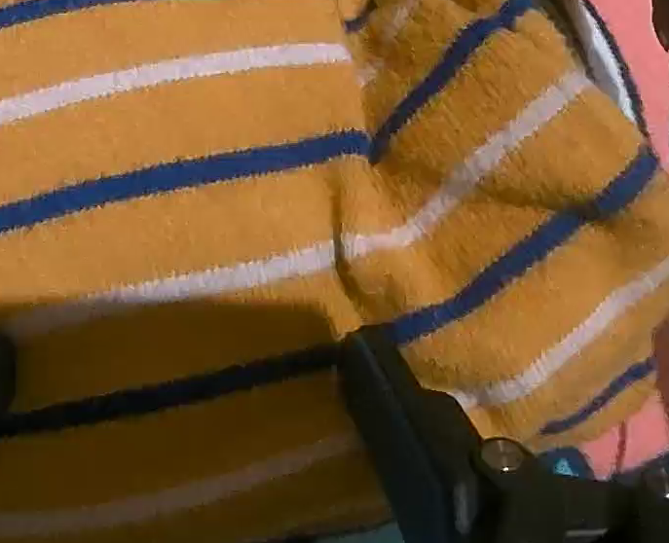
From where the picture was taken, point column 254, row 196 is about 112 millimetres away.
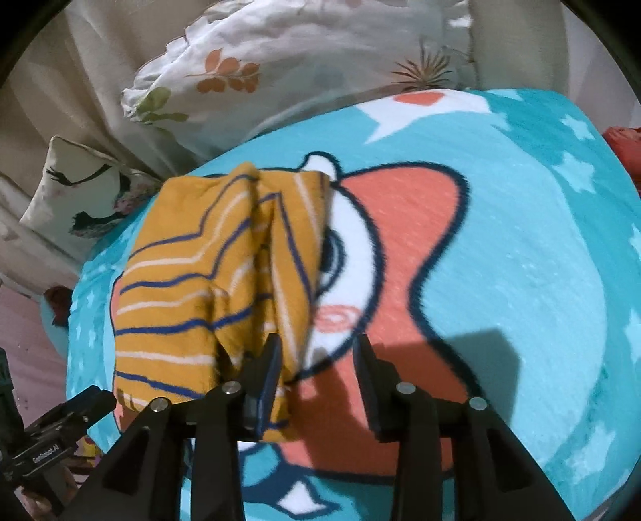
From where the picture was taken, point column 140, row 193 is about 393 millimetres away.
